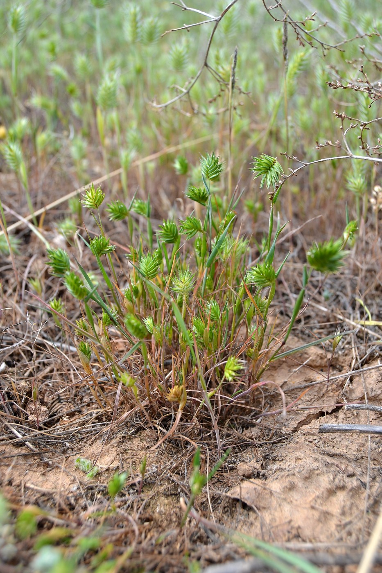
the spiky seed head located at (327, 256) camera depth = 25.1 centimetres
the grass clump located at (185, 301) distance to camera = 32.2 centimetres
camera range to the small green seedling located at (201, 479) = 25.1 centimetres
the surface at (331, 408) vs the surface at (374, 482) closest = The surface at (374, 482)
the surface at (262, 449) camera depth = 32.5 centimetres
